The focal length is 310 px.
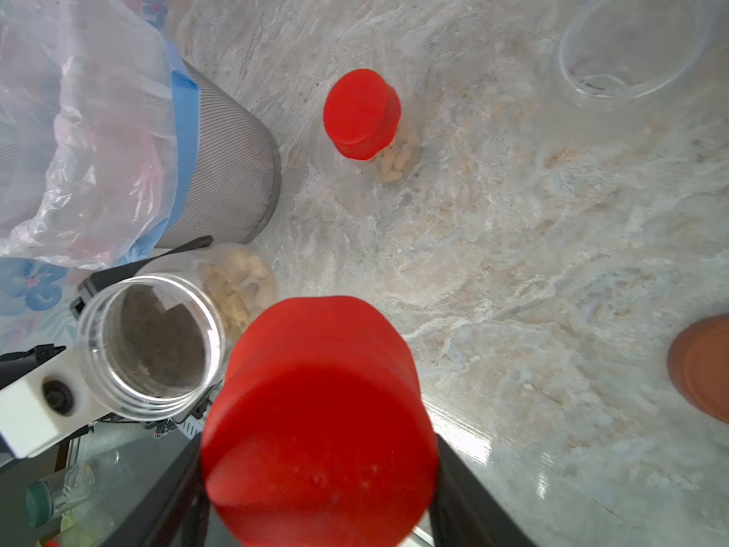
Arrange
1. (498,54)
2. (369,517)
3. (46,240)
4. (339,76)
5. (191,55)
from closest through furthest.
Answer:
(369,517) < (46,240) < (498,54) < (339,76) < (191,55)

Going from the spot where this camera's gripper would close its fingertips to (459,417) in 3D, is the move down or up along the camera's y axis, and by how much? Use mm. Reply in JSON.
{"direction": "down", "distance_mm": 105}

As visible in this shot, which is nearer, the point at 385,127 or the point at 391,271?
the point at 385,127

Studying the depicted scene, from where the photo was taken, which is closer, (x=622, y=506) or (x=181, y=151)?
(x=181, y=151)

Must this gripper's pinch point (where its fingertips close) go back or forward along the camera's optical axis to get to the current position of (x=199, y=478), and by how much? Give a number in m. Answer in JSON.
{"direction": "back", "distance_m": 0.020}

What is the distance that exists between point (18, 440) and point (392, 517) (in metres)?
0.167

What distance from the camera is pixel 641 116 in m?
0.319

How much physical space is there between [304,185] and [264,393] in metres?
0.418

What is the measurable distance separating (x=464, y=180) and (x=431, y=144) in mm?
60

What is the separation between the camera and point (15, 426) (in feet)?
0.384

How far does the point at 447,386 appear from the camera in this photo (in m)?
0.377

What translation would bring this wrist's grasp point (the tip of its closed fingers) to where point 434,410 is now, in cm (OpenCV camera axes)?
(9.3, 10.3, 28.7)

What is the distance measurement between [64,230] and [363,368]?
31.0cm

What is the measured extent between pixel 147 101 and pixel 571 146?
1.341 ft

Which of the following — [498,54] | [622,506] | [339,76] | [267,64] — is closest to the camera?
[622,506]

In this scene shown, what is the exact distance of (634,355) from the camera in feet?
1.047

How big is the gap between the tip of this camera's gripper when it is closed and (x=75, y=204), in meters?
0.279

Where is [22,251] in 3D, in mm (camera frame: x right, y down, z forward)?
(-307, -19, 235)

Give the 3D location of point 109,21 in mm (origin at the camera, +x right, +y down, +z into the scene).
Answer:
(-211, -195, 227)

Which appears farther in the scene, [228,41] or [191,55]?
[191,55]

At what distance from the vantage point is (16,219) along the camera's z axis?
0.936ft

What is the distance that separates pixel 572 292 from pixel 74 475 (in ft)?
3.454

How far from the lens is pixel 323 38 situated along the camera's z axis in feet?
1.455

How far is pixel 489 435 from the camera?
0.360 metres

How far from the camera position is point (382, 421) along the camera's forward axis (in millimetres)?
75

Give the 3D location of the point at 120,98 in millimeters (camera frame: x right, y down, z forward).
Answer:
(-200, -134, 226)

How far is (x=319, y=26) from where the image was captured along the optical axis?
0.447 m
